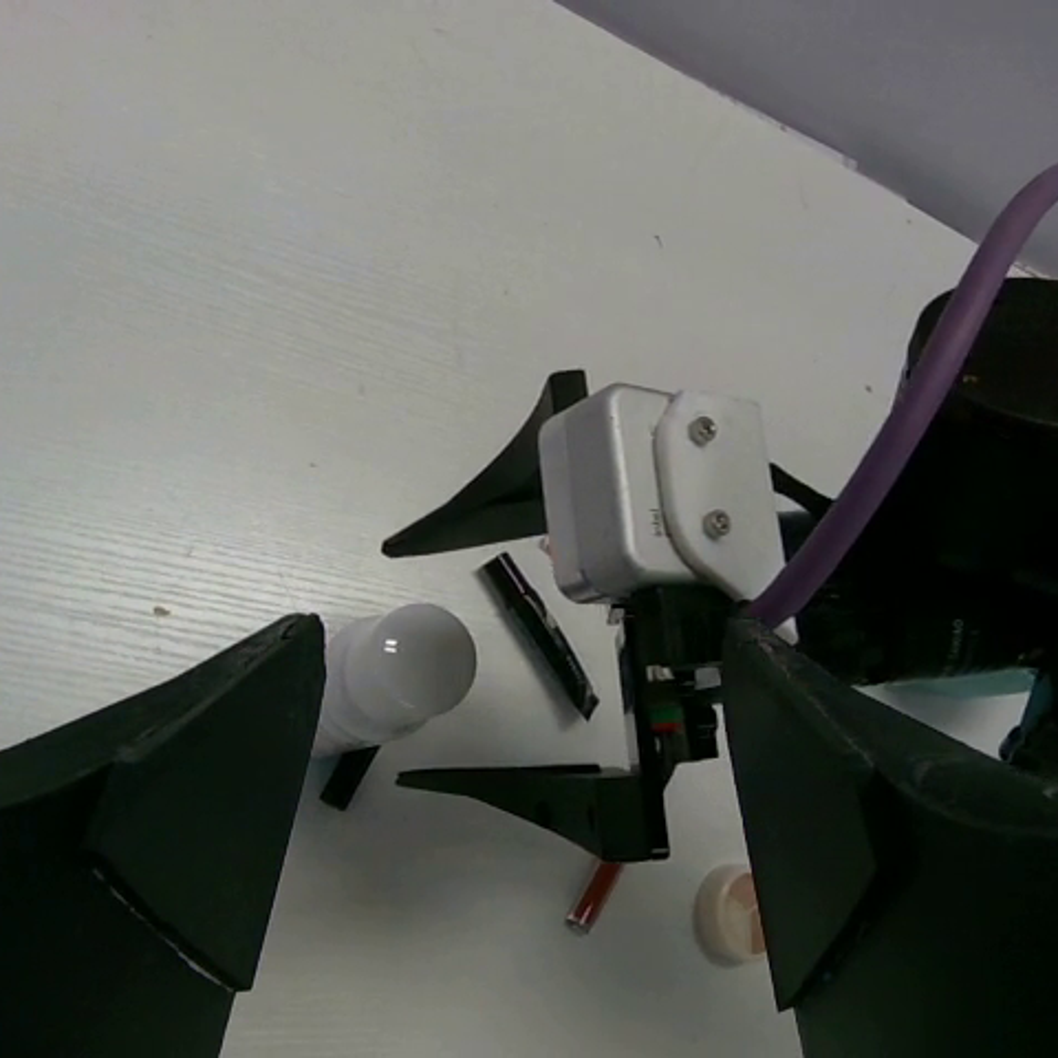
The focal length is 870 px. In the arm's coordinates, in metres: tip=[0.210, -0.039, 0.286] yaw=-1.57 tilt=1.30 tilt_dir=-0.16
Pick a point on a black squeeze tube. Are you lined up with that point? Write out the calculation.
Black squeeze tube: at (505, 578)
Going straight down, the gripper lands at: (220, 772)
Offset right in the image ≈ 0.126 m
Offset up in the image ≈ 0.104 m
Image right, in the arm's axes = (cos(yaw), sin(yaw)) = (cos(-1.57), sin(-1.57)) = (0.001, -1.000)
Image up, in the arm's axes = (-sin(yaw), cos(yaw)) = (1.000, 0.001)
Move = offset right × image right + offset up × image up = 0.126 × (0.001, -1.000) + 0.104 × (1.000, 0.001) = (0.104, -0.126) m
Goal = tip + move = (0.210, -0.039) + (0.104, -0.126) = (0.314, -0.165) m
Distance to move = √(0.104² + (-0.126)²) = 0.163 m
Lined up (within 0.02 m)? 0.163 ≥ 0.02, so no
